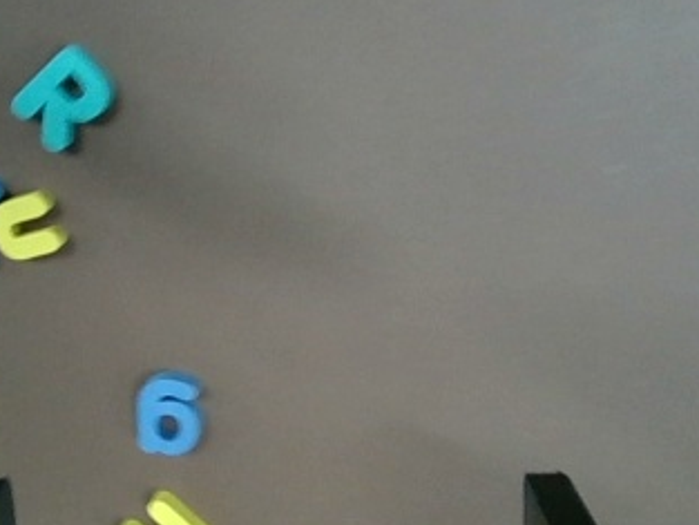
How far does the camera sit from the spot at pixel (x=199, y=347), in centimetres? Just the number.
34.0
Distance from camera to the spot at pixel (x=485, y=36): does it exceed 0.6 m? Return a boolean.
false
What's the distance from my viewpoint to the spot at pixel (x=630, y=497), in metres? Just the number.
0.347
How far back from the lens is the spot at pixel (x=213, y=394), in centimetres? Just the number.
34.6
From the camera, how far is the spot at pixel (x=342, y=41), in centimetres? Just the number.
29.8
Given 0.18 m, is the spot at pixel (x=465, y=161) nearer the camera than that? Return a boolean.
false
